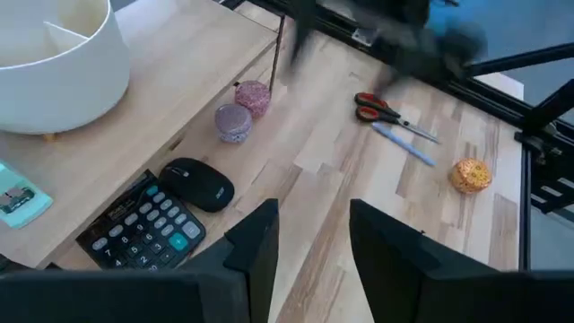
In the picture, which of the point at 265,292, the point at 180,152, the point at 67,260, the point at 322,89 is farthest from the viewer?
the point at 322,89

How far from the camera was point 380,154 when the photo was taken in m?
0.553

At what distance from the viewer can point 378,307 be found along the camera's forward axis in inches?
3.15

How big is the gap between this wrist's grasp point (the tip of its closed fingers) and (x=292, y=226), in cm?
33.9

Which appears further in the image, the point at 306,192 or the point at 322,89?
the point at 322,89

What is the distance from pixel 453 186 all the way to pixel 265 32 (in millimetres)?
435

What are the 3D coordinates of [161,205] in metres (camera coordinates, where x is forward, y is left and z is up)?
(0.396, 0.173, -0.056)

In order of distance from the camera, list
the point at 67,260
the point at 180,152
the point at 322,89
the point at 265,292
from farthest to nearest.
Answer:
the point at 322,89
the point at 180,152
the point at 67,260
the point at 265,292

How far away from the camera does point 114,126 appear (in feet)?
0.986

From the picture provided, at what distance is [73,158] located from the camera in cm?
27.5

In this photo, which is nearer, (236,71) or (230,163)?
(236,71)

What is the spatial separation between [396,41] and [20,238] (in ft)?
1.156

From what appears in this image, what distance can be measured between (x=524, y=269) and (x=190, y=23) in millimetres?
653

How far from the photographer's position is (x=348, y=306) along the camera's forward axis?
0.390 metres

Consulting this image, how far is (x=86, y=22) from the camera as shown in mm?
298

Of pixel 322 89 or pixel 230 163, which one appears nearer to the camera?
pixel 230 163

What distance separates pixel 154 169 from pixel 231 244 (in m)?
0.429

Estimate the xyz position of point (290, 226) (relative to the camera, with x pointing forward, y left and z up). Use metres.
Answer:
(0.439, -0.002, -0.094)

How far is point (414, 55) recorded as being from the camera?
9.35 inches

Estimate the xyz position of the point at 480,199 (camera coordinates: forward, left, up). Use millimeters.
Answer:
(544, -362, -67)

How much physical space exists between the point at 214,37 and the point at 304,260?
13.37 inches

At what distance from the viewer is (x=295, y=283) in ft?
1.293

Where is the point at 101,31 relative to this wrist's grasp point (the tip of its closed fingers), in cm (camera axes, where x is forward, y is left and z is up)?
(13.2, 16.7, 13.0)

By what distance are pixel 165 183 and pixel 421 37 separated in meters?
0.366

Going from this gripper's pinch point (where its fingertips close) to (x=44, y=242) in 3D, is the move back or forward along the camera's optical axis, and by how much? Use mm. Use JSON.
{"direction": "forward", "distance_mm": 123}

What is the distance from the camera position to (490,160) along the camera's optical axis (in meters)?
0.608

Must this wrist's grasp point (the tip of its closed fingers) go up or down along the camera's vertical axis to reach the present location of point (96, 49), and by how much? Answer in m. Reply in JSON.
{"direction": "up", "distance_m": 0.117}
